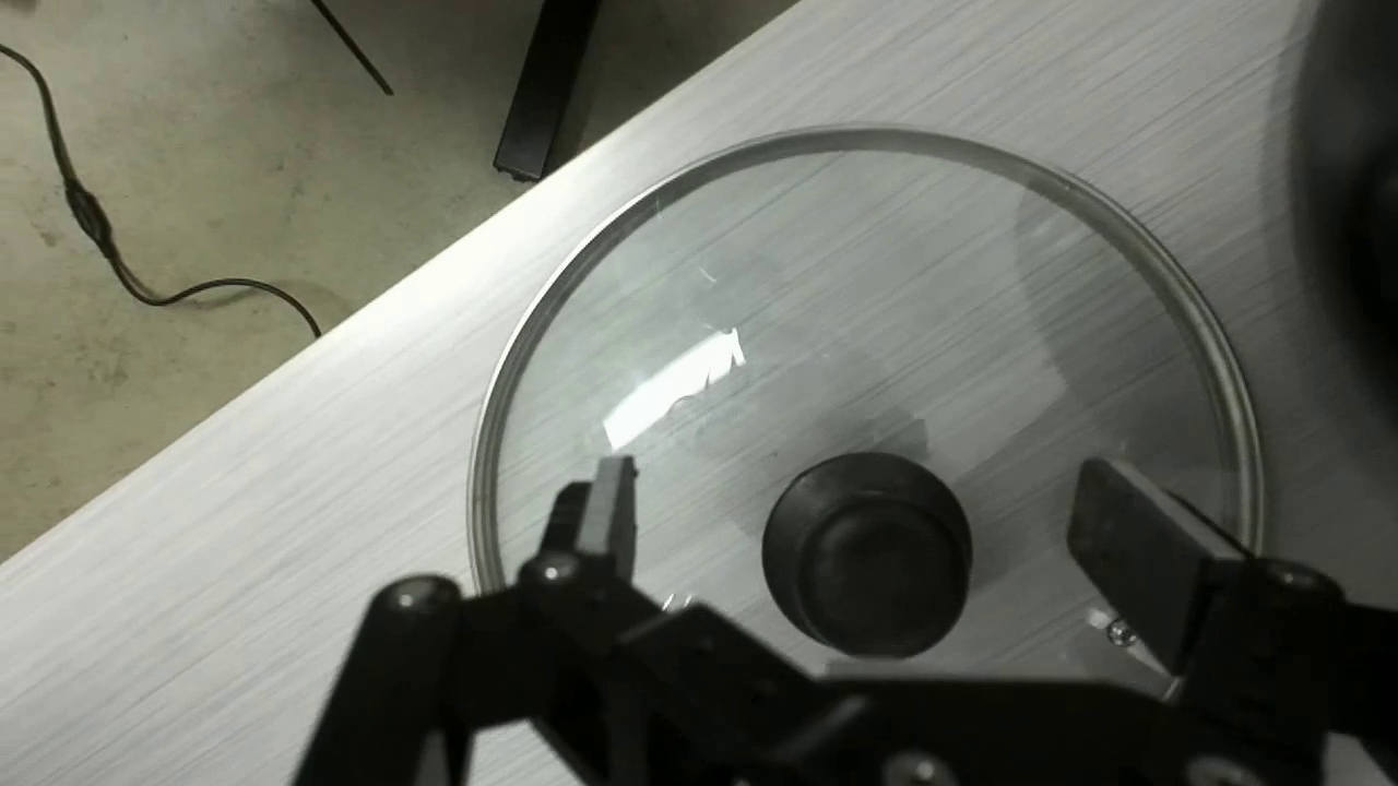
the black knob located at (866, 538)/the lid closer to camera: The black knob.
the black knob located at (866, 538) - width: 6 centimetres.
